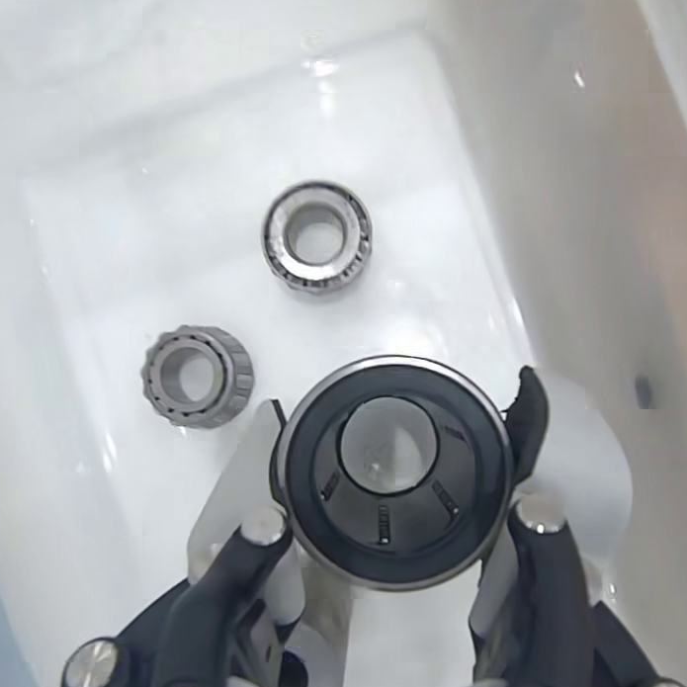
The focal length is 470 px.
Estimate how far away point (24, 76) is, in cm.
14.1
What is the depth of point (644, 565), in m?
0.157
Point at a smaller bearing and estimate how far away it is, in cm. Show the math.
Pixel: (182, 347)
Opposite edges: (142, 377), (253, 377)
Span in pixels = 253 - 142 = 111 px
Physical span ≈ 3.7 cm
Depth = focal length · physical span / span in pixels = 470 · 3.7 / 111 = 15.7 cm
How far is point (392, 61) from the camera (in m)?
0.175
